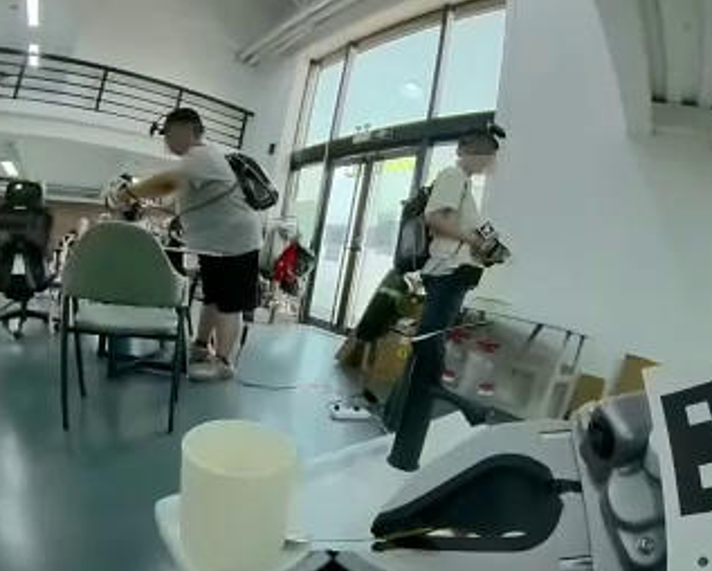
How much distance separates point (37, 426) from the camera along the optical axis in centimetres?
91.8

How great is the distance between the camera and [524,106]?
2.86 m

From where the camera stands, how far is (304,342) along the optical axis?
3523 mm

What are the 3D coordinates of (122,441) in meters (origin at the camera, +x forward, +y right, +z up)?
(0.995, -0.880, -0.538)

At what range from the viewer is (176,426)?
4.012 ft

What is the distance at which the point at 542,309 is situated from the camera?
255.4cm

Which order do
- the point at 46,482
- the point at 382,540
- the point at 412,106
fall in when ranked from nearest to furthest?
1. the point at 382,540
2. the point at 46,482
3. the point at 412,106

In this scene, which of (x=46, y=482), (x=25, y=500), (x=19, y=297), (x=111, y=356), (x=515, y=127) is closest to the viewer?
(x=25, y=500)

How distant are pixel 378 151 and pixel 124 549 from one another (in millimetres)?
4507

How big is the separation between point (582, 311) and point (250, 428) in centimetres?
276.6

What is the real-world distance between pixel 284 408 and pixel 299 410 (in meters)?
0.09

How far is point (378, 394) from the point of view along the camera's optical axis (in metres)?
2.28

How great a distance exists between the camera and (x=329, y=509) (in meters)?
0.29

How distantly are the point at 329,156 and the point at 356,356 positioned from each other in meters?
3.18

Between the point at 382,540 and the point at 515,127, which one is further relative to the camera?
the point at 515,127

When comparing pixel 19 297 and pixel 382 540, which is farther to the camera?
pixel 19 297

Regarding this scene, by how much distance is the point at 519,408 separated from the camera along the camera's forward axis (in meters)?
2.32

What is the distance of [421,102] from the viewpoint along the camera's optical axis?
4009mm

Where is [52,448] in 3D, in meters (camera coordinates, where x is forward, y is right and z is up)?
(0.823, -1.074, -0.501)

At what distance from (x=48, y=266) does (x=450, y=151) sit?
12.813 ft

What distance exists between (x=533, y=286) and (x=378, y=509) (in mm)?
2718

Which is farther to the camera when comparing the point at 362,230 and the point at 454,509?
the point at 362,230

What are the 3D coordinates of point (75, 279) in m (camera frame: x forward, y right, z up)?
(0.968, -0.950, 0.077)
